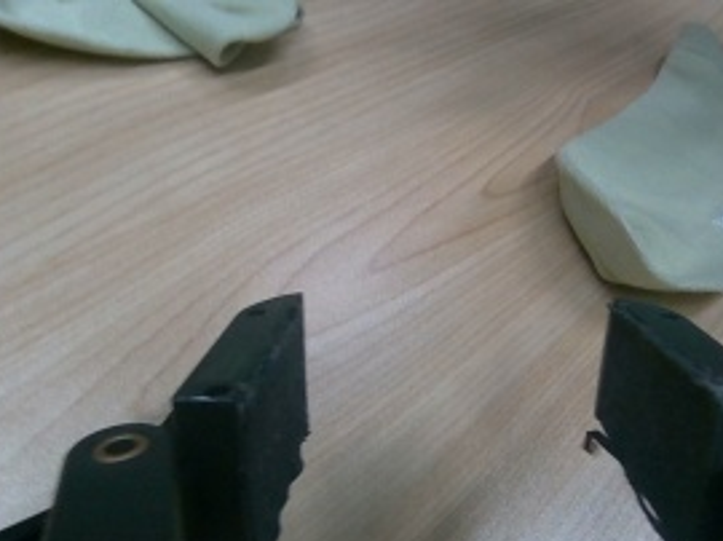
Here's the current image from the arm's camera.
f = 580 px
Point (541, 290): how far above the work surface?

0 millimetres.

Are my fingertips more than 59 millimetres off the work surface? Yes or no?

No.

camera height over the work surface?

118 millimetres.

